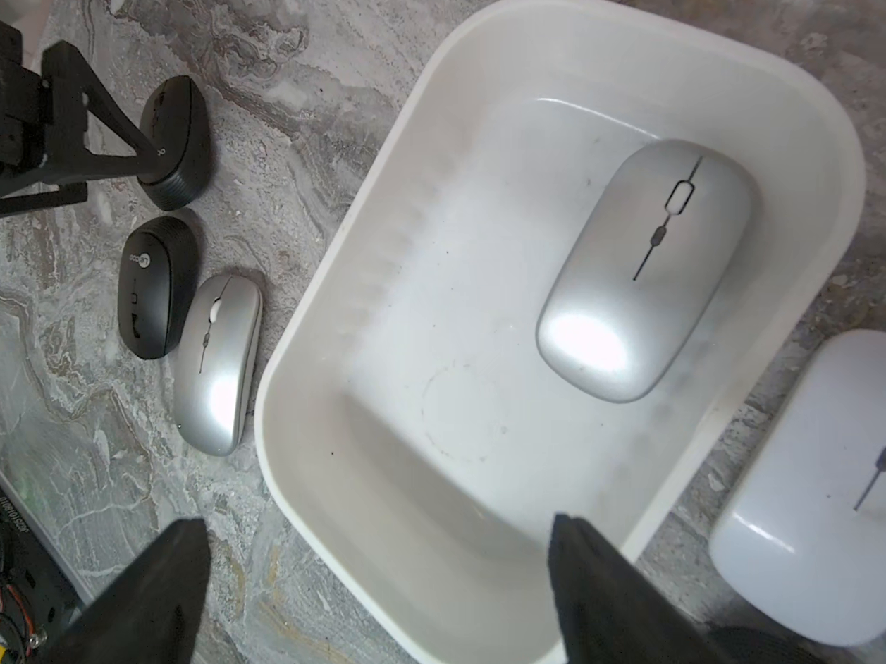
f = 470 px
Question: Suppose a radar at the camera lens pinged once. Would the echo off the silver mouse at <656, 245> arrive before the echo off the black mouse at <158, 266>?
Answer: yes

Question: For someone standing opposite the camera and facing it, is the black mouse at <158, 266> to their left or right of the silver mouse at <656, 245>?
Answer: right

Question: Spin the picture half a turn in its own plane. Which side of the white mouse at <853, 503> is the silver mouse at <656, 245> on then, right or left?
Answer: right

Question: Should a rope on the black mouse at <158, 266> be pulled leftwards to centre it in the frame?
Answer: no

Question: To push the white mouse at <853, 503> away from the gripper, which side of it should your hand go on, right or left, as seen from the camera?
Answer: left

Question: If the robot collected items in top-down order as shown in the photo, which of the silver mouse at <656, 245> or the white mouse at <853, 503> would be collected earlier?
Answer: the silver mouse

